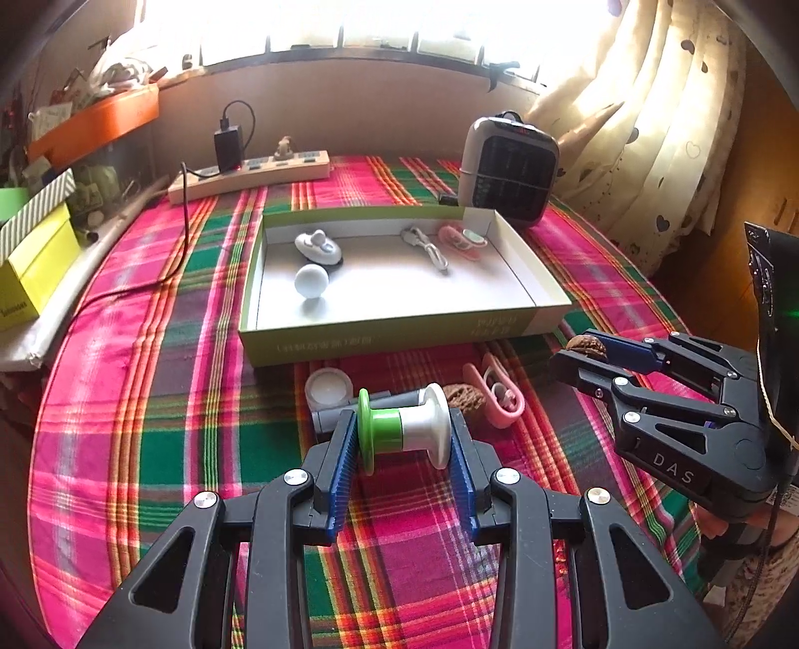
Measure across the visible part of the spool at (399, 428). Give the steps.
Physical size ≈ 3.1 cm
Opposite edges: (358, 432), (450, 425)
Apparent size = sqrt((450 - 358)^2 + (432 - 425)^2) = 92 px
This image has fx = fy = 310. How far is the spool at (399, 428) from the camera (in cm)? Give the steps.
Distance = focal length * physical size / apparent size = 310 * 3.1 / 92 = 10.4 cm
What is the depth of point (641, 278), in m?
0.35
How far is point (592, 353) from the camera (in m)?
0.15
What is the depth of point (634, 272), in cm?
35.8
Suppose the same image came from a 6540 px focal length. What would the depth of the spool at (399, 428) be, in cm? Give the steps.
Distance = focal length * physical size / apparent size = 6540 * 3.1 / 92 = 220.4 cm
